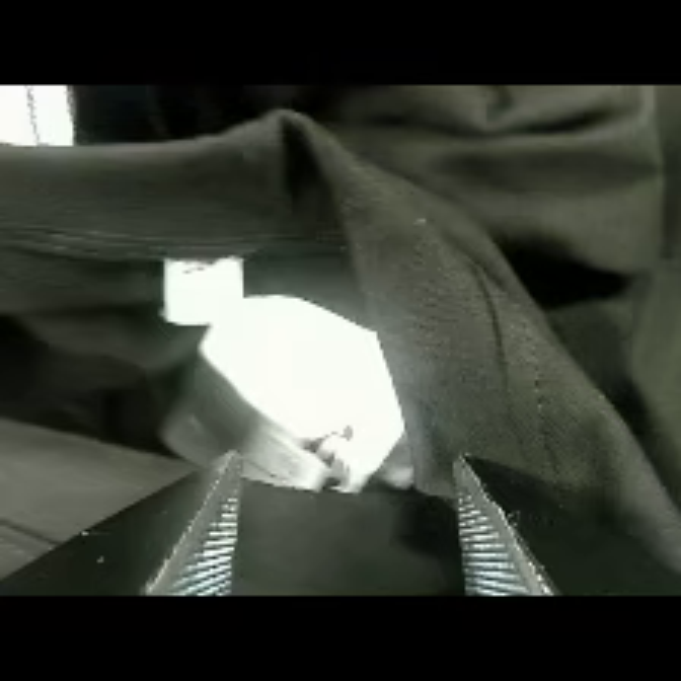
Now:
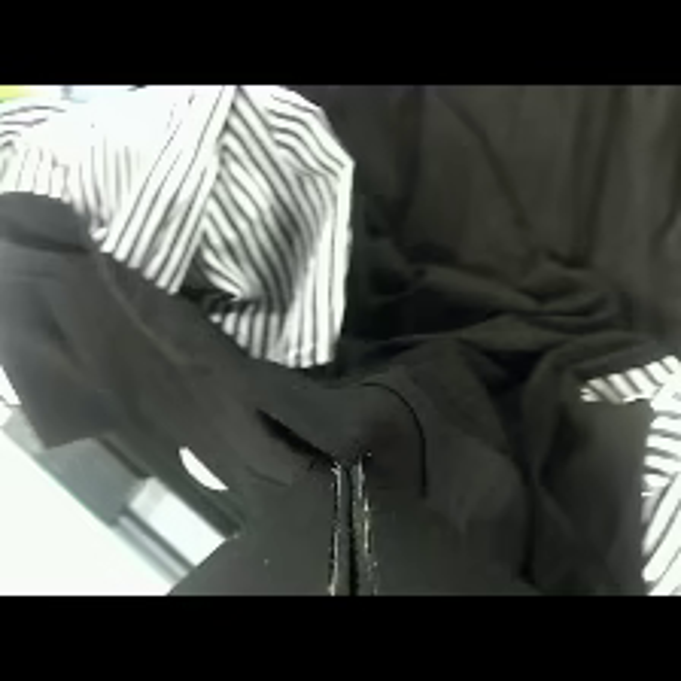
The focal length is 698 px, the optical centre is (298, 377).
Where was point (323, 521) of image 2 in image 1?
on the gripper
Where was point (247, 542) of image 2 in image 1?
on the gripper
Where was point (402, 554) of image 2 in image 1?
on the gripper
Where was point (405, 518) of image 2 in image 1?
on the gripper
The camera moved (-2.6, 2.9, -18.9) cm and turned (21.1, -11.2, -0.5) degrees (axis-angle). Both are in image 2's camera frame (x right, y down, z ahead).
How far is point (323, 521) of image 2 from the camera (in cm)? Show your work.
Match in image 1: it moves with the camera, so can't triangulate
Depth by eye ≈ 13.1 cm
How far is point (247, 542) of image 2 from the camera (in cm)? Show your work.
Match in image 1: it moves with the camera, so can't triangulate
Depth by eye ≈ 12.1 cm
